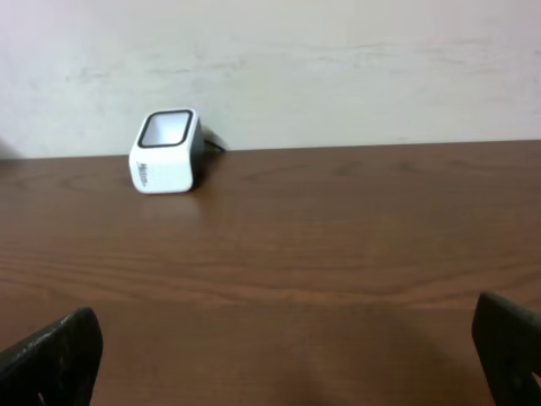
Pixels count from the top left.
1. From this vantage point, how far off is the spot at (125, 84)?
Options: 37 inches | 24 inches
24 inches
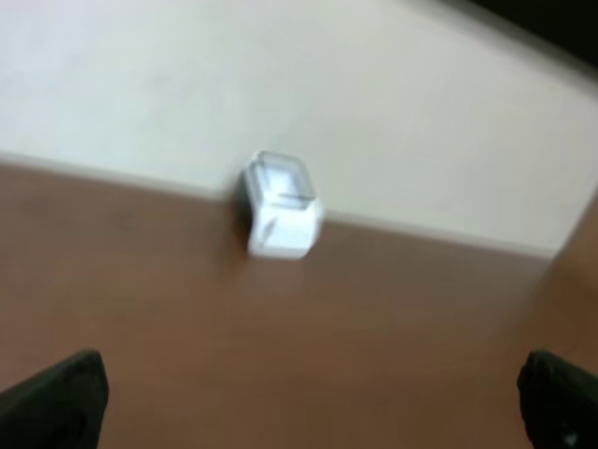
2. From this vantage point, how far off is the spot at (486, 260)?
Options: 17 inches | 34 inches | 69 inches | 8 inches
34 inches
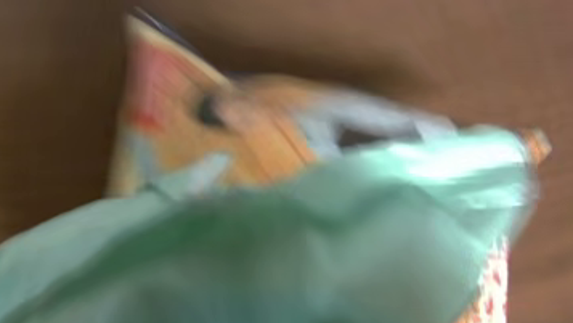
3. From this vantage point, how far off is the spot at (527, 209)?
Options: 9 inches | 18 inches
9 inches
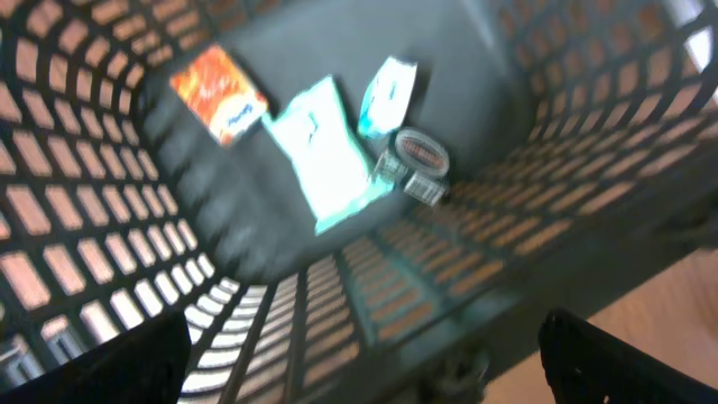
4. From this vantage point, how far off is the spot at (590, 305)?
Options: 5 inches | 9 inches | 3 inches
5 inches
